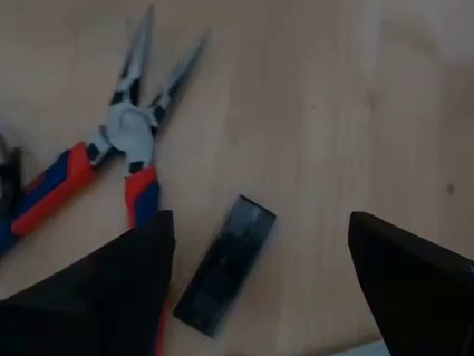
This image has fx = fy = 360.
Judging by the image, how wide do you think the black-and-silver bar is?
22 millimetres
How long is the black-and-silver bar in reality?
65 millimetres
